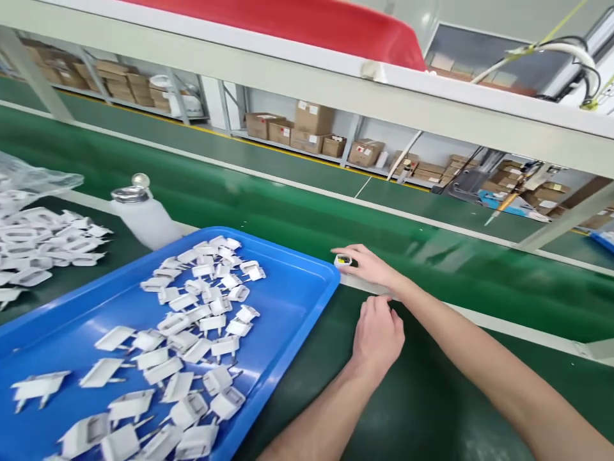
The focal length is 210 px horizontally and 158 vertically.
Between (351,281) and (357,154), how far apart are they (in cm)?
306.8

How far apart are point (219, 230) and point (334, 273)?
29.2cm

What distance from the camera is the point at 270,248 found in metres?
0.49

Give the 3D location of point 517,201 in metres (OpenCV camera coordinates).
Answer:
(1.208, -0.221, 0.975)

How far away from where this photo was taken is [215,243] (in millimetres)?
507

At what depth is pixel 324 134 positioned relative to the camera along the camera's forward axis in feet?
9.54

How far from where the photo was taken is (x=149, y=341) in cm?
34.6

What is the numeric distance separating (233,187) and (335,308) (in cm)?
78.2

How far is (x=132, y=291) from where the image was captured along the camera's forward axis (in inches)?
16.79

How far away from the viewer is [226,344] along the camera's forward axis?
1.100 feet

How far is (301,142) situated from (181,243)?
3.17 m

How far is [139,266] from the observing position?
0.44m

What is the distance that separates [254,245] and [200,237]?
0.12 meters

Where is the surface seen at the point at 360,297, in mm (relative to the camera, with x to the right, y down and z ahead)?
(114, 186, 418)

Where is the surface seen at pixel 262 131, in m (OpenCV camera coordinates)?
(-0.616, -1.920, 3.243)

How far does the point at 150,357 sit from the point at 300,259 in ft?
0.90

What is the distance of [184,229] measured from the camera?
0.52 metres

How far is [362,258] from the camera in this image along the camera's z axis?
43.1 centimetres
